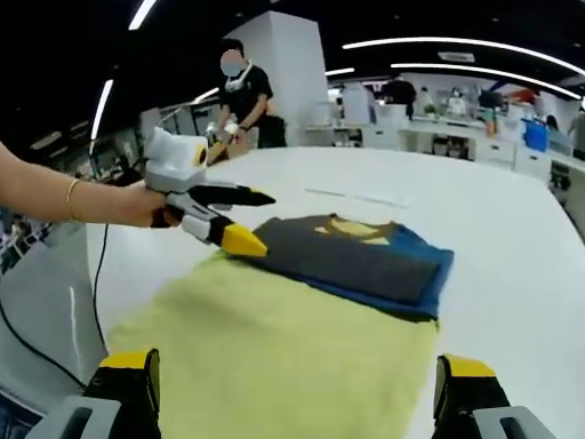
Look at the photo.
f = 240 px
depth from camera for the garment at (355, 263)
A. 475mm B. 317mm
B
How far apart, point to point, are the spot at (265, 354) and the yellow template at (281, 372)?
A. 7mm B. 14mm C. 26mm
C
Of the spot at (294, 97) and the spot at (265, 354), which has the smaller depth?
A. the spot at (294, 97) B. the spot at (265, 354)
B
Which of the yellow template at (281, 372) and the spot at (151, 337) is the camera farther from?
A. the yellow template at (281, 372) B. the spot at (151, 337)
B
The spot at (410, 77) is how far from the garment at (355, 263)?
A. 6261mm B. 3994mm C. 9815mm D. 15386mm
A
